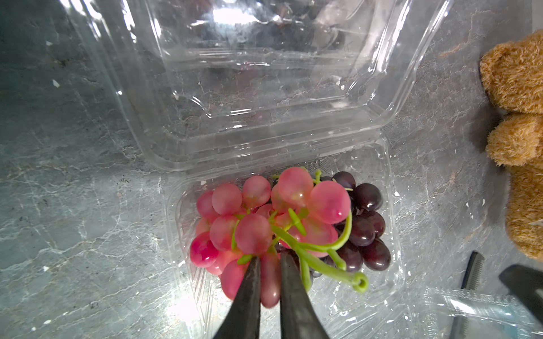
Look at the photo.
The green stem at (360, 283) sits 4.6 centimeters from the gripper's fingertips.
